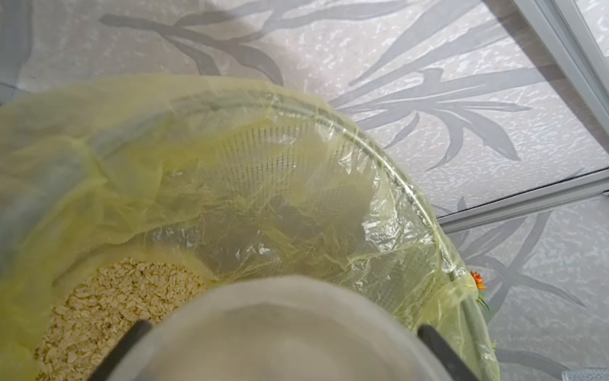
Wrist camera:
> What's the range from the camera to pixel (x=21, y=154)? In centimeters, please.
8.5
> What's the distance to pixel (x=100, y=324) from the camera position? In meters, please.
0.306
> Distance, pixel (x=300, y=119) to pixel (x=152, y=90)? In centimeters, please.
8.0
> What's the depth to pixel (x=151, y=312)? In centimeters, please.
32.5
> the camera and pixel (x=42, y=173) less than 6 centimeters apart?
No
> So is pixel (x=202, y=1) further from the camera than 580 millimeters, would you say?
No
